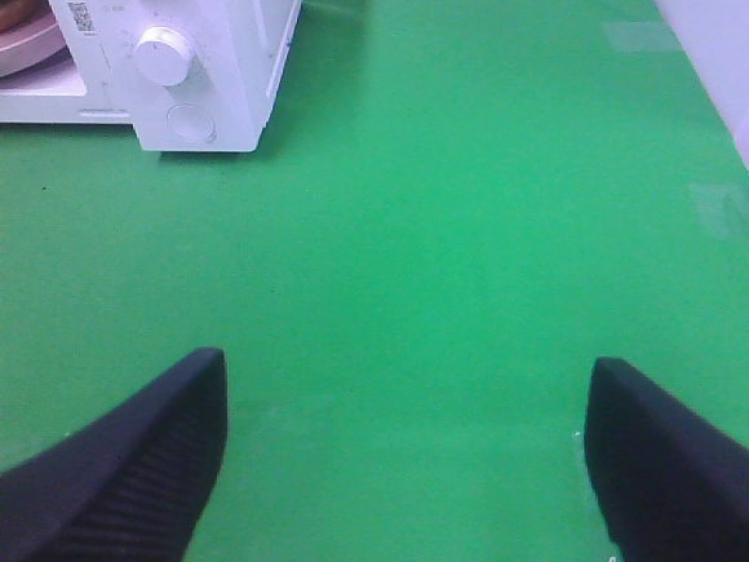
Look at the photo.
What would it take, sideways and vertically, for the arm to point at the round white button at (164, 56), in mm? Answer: 159 millimeters to the left and 26 millimeters up.
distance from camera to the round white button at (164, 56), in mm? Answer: Roughly 435 millimeters.
